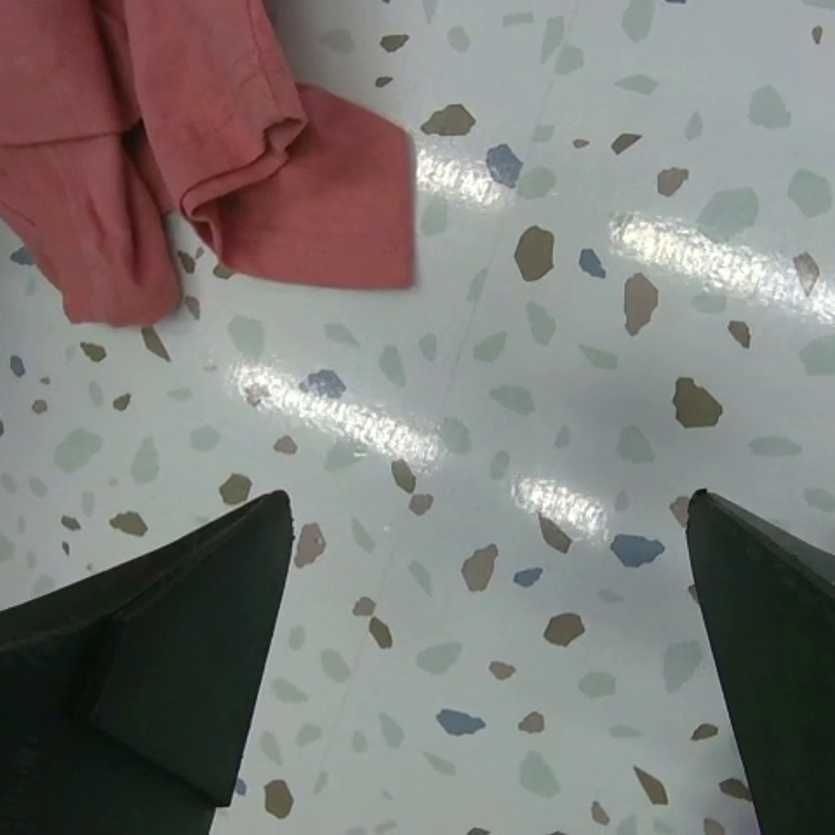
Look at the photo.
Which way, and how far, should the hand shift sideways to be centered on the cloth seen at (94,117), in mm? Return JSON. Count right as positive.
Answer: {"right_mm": -142}
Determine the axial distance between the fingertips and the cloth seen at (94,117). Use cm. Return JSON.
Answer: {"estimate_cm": 15.8}
